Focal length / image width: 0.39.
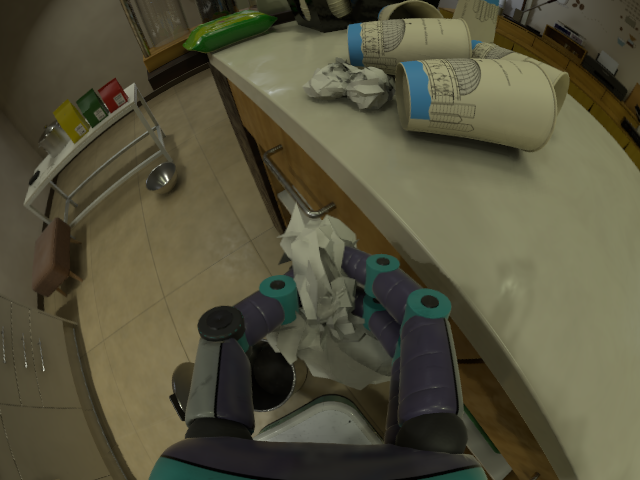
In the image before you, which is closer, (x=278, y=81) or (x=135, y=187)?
(x=278, y=81)

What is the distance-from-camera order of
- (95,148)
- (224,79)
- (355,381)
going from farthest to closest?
(95,148), (224,79), (355,381)

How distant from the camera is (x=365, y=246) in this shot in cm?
29.7

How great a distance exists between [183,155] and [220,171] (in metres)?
0.461

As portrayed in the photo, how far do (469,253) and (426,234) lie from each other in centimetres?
3.3

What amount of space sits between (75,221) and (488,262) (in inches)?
94.72

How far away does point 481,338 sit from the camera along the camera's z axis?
0.131m

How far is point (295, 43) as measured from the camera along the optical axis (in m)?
0.311

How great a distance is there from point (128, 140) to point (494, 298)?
297.5cm

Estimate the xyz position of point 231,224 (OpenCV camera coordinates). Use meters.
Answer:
(-0.501, -0.088, 1.345)

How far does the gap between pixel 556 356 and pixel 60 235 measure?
2.272 metres

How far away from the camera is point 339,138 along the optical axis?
0.193 m

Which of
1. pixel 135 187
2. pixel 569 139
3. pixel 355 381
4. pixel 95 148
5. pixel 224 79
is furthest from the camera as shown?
pixel 95 148

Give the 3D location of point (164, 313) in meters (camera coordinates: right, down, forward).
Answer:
(-0.846, 0.400, 1.128)

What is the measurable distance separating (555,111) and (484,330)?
0.180 meters

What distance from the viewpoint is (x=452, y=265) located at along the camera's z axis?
0.458 feet

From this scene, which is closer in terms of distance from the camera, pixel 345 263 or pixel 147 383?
pixel 345 263

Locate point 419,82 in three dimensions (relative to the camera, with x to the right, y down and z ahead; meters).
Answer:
(0.071, -0.113, 0.144)

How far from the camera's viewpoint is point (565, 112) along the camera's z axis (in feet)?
0.762

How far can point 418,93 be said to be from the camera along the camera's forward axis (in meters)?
0.147

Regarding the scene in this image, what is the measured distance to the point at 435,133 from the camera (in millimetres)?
193

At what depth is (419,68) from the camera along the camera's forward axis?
0.143m

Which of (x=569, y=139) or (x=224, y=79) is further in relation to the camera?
(x=224, y=79)
